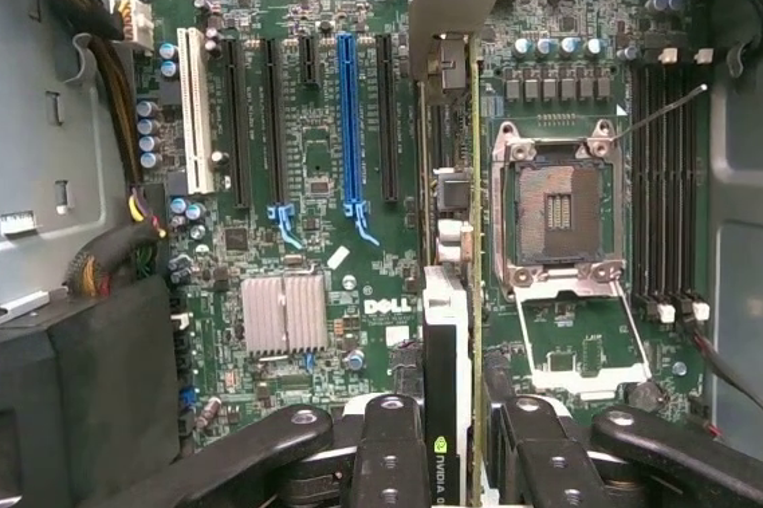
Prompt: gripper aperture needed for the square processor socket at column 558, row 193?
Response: 0.050 metres

